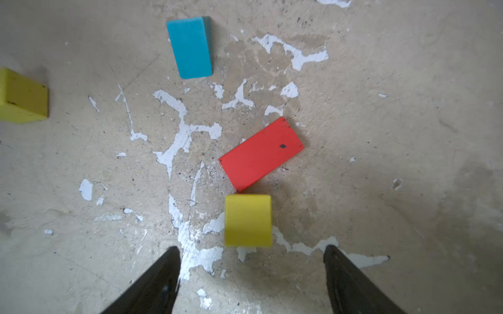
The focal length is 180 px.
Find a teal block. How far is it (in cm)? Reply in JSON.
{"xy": [190, 47], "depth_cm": 14.6}
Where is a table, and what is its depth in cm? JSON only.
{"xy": [408, 108], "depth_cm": 14.9}
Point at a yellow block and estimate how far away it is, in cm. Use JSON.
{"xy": [248, 220], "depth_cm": 11.4}
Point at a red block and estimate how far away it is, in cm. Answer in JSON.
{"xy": [261, 153], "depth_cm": 13.3}
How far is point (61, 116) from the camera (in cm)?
16.1
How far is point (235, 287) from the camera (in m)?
0.135
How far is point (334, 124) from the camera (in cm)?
14.9
